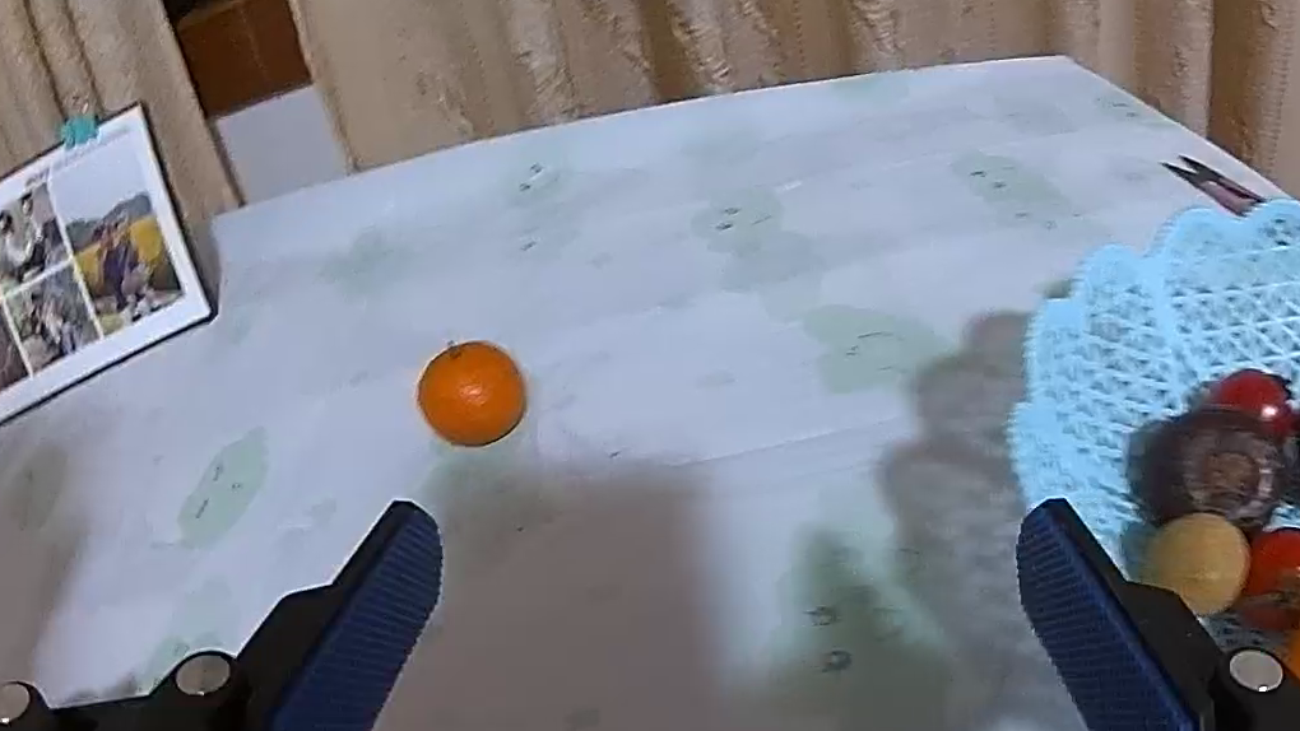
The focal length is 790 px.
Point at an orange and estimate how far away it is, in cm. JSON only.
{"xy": [472, 386], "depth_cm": 26.2}
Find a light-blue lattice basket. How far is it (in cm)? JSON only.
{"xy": [1208, 306], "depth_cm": 21.6}
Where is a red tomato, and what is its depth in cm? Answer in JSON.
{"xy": [1286, 564], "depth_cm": 14.1}
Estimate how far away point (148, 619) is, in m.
0.212
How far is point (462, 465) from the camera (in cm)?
26.5
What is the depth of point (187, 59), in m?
0.666
